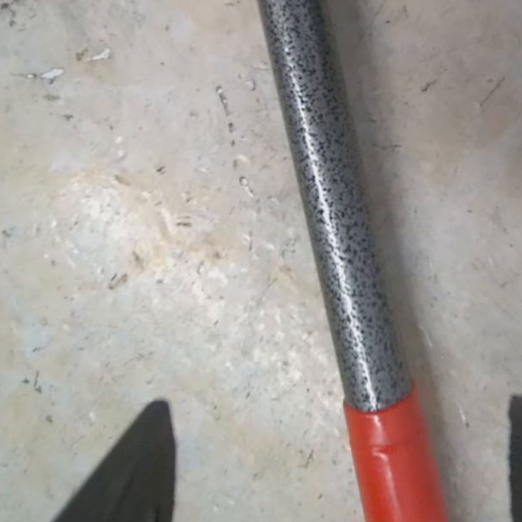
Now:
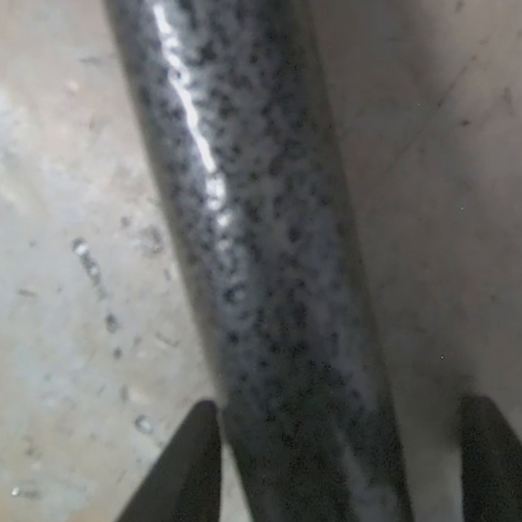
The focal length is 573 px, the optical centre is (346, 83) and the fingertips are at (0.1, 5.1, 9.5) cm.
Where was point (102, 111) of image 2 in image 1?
[233, 26]
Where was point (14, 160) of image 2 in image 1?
[193, 50]
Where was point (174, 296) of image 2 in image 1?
[262, 110]
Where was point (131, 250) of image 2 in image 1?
[241, 90]
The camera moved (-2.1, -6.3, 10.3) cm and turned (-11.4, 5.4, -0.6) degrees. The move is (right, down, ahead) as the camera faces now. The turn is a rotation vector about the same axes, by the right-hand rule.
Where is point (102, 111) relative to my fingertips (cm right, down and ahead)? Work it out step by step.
In image 1: (233, 26)
Lens distortion: small
With the camera's turn undone = (233, 26) rotated by (11.4, -5.4, 0.6) degrees = (171, -98)
Disparity in y = -98 - 111 = -209 px
Pixels from centre = -98 - 83 = -181 px
Depth = (focal length × move down - pixels from centre × move ahead) / disparity = (573 × (-6.3) - (-181) × 10.3) / (-209) = (-3609.9 - (-1864.3)) / (-209) = -1745.6 / (-209) = 8.4 cm
Right of the camera = (x - centre x) × depth / focal length = (102 - 346) × 8.4 / 573 = -3.6 cm
Down from the camera = (y - centre y) × depth / focal length = (111 - 83) × 8.4 / 573 = 0.4 cm
From the fingertips = (right, down, depth) - fingertips = (-3.6, 0.4, 8.4) - (0.1, 5.1, 9.5) = (-3.7, -4.7, -1.1) cm
Between the fingers? no
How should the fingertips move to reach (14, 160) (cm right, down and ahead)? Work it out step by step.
In image 1: (193, 50)
Lens distortion: small
With the camera's turn undone = (193, 50) rotated by (11.4, -5.4, 0.6) degrees = (128, -72)
Disparity in y = -72 - 160 = -232 px
Pixels from centre = -72 - 83 = -155 px
Depth = (focal length × move down - pixels from centre × move ahead) / disparity = (573 × (-6.3) - (-155) × 10.3) / (-232) = (-3609.9 - (-1596.5)) / (-232) = -2013.4 / (-232) = 8.7 cm
Right of the camera = (x - centre x) × depth / focal length = (14 - 346) × 8.7 / 573 = -5.0 cm
Down from the camera = (y - centre y) × depth / focal length = (160 - 83) × 8.7 / 573 = 1.2 cm
From the fingertips = (right, down, depth) - fingertips = (-5.0, 1.2, 8.7) - (0.1, 5.1, 9.5) = (-5.1, -3.9, -0.8) cm
Between the fingers? no
